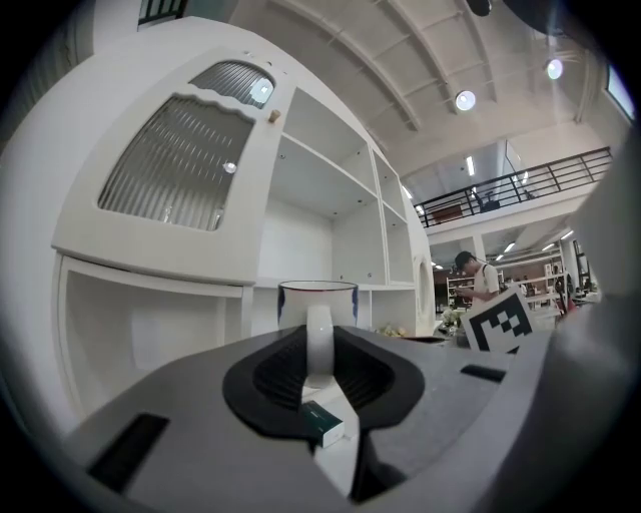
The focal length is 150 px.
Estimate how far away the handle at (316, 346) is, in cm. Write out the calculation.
Real size: about 1.8 cm
Edge pixels: (306, 346), (333, 346)
Size in the image = 333 - 306 = 27 px
Distance from the camera = focal length * real size / size in the image = 150 * 1.8 / 27 = 10.0 cm
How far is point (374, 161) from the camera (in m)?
0.575
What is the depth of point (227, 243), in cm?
17.6
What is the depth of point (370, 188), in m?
0.541
